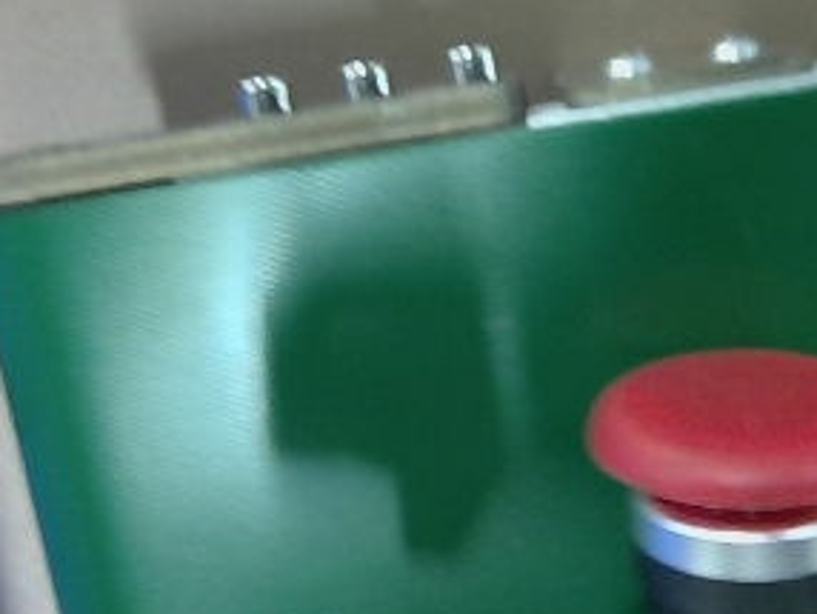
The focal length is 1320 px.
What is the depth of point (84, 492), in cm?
18.5
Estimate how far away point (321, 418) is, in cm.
18.4
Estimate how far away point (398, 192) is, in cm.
17.9
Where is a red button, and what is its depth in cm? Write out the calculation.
Position in the image: (721, 435)
Edge pixels: (751, 349), (751, 515)
Size in the image = 515 − 349 = 166 px
Real size ≈ 2.3 cm
Distance = focal length × real size / size in the image = 1320 × 2.3 / 166 = 18.3 cm
